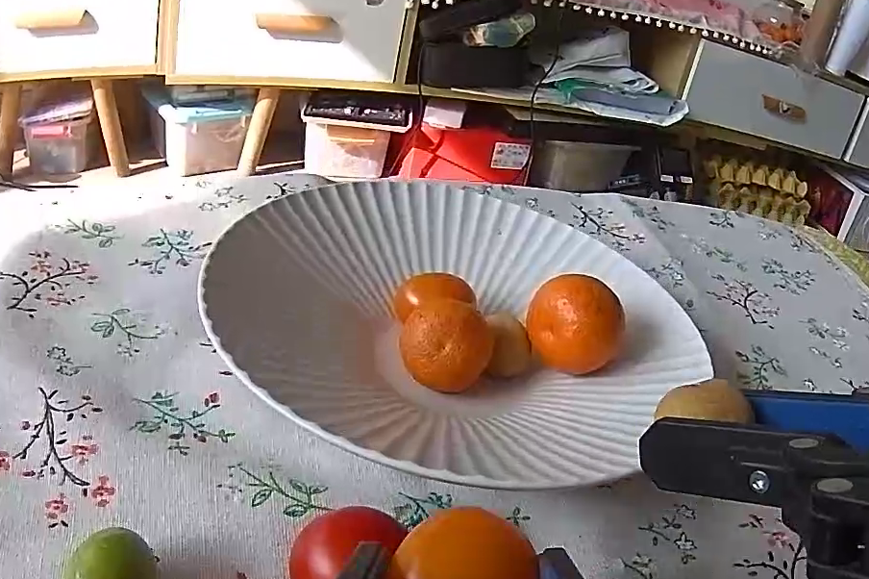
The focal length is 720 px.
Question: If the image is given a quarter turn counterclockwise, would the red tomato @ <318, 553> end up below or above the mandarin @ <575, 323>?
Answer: below

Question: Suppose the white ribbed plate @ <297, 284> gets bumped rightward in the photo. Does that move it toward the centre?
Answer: yes

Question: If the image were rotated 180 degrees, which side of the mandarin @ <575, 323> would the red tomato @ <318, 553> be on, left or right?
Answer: right

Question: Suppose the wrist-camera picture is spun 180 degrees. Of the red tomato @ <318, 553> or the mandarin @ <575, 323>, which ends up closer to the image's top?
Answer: the red tomato

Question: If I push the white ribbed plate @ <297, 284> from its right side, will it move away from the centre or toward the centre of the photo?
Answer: away from the centre

